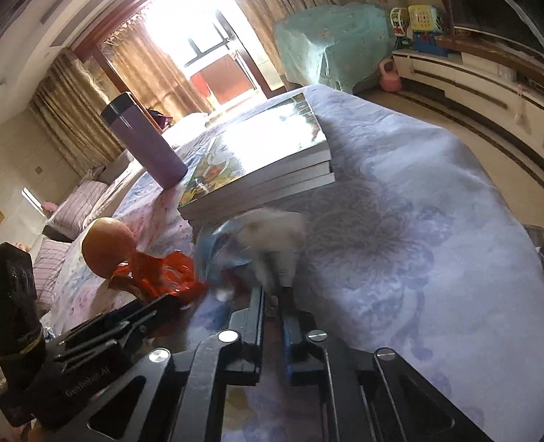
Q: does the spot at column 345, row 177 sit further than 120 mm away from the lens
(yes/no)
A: Yes
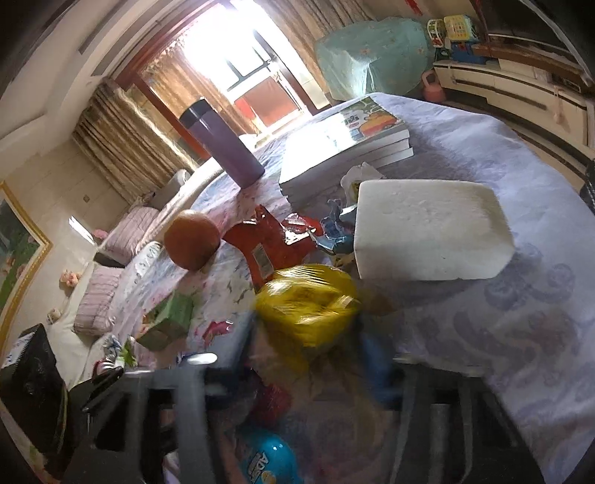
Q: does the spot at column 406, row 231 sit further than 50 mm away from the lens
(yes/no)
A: Yes
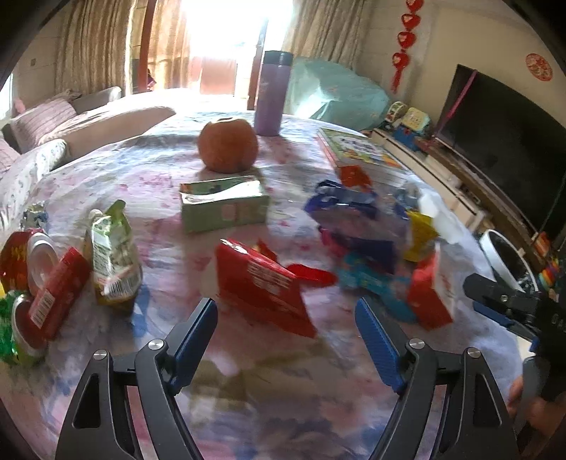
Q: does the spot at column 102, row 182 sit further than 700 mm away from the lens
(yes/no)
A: No
